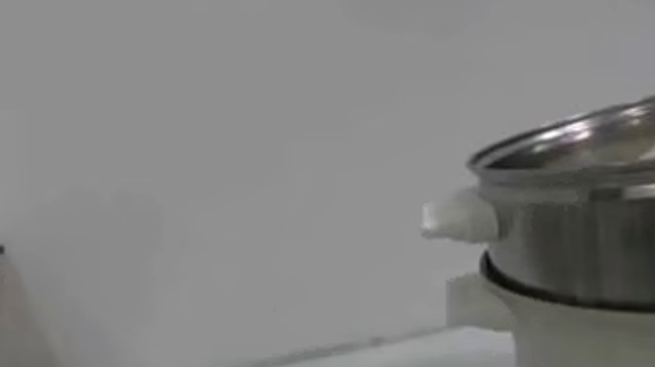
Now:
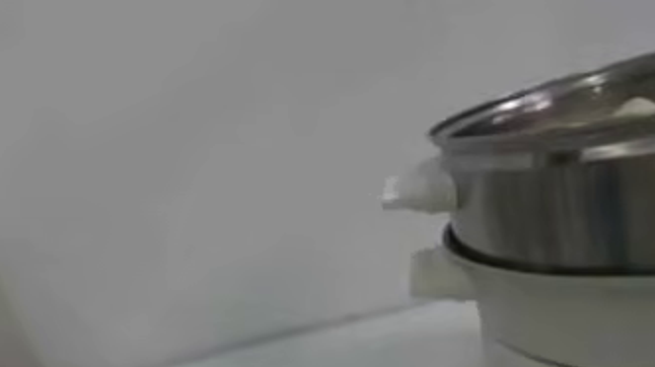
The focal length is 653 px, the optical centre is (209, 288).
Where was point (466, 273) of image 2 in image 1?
[504, 302]
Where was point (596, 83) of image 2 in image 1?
[636, 115]
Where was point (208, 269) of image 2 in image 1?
[234, 288]
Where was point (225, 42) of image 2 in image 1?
[258, 65]
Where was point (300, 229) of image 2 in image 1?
[328, 251]
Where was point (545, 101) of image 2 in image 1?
[585, 132]
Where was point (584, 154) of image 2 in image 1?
[629, 192]
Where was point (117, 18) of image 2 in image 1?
[152, 40]
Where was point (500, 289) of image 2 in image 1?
[540, 320]
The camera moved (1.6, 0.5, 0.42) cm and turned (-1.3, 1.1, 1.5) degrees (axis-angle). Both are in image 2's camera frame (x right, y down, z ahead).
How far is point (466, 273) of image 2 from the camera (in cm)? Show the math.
In image 1: (504, 302)
Lens distortion: small
Without the rotation = (504, 302) rotated by (1.3, -1.1, -1.5) degrees = (489, 280)
Disparity in x = 489 - 466 = 23 px
Pixels from centre = 489 - 209 = 280 px
Depth = (focal length * move right - pixels from centre * move ahead) / disparity = (653 * 1.6 - 280 * 0.42) / 23 = (1044.8 - 117.6) / 23 = 927.2 / 23 = 40.3 cm
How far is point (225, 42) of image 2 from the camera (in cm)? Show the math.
In image 1: (258, 65)
Lens distortion: small
Without the rotation = (258, 65) rotated by (1.3, -1.1, -1.5) degrees = (240, 48)
Disparity in x = 240 - 225 = 15 px
Pixels from centre = 240 - 209 = 31 px
Depth = (focal length * move right - pixels from centre * move ahead) / disparity = (653 * 1.6 - 31 * 0.42) / 15 = (1044.8 - 13.02) / 15 = 1031.78 / 15 = 68.8 cm
